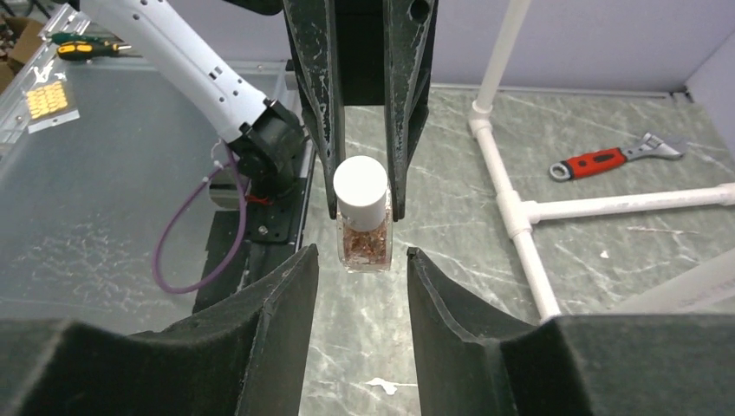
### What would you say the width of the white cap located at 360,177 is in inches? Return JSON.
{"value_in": 0.6}

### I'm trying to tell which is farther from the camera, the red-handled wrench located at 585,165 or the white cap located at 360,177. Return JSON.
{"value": "red-handled wrench"}

